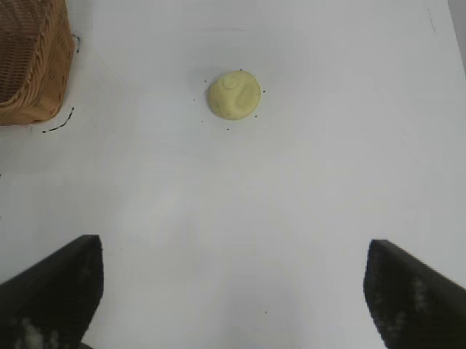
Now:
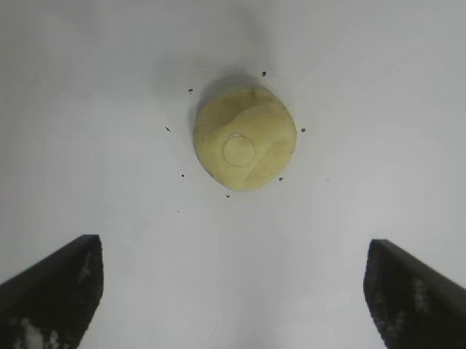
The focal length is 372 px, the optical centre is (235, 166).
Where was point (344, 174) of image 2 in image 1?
[290, 107]
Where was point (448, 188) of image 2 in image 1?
[349, 107]
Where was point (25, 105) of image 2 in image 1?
[108, 90]
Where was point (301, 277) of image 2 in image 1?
[275, 170]
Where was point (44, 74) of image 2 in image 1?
[120, 74]
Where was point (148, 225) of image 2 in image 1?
[178, 149]
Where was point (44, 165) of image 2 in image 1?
[116, 121]
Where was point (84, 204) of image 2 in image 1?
[139, 141]
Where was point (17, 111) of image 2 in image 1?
[103, 94]
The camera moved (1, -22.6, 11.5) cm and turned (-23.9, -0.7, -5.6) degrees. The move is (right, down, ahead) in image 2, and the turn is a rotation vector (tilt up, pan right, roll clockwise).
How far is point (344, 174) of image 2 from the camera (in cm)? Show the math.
Same point in image 1: (290, 107)
Lens distortion: small
With the camera's turn undone = (290, 107) rotated by (23.9, 0.7, 5.6) degrees = (320, -67)
Parallax in y = -67 - 174 = -241 px
Pixels from centre = -67 - 166 = -233 px
Depth = (focal length * move down - pixels from centre * move ahead) / parallax = (372 * (-22.6) - (-233) * 11.5) / (-241) = (-8407.2 - (-2679.5)) / (-241) = -5727.7 / (-241) = 23.8 cm
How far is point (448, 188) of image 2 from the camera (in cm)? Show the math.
Same point in image 1: (349, 107)
Lens distortion: small
With the camera's turn undone = (349, 107) rotated by (23.9, 0.7, 5.6) degrees = (388, -60)
Parallax in y = -60 - 188 = -248 px
Pixels from centre = -60 - 166 = -226 px
Depth = (focal length * move down - pixels from centre * move ahead) / parallax = (372 * (-22.6) - (-226) * 11.5) / (-248) = (-8407.2 - (-2599)) / (-248) = -5808.2 / (-248) = 23.4 cm
